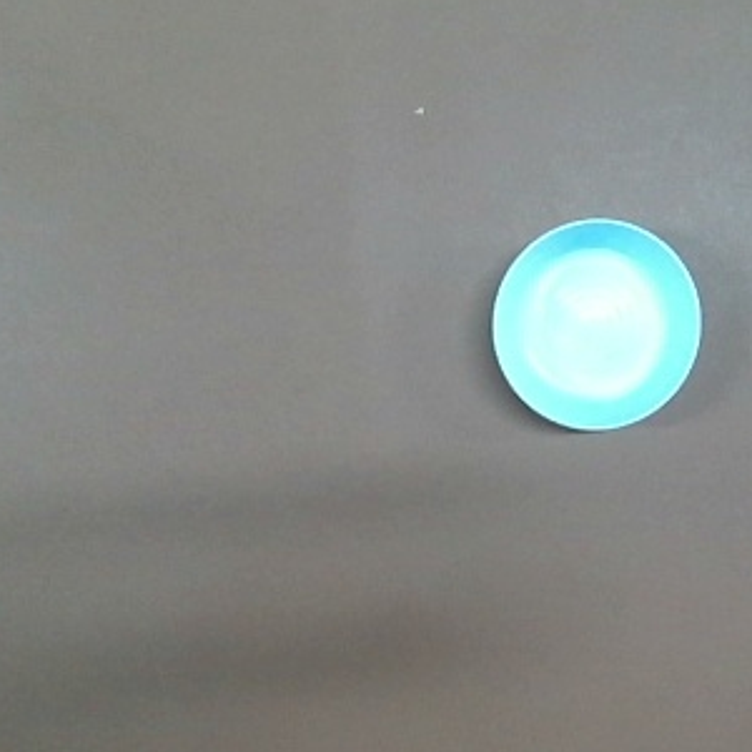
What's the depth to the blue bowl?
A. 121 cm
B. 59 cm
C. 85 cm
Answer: B
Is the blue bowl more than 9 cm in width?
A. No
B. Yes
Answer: B
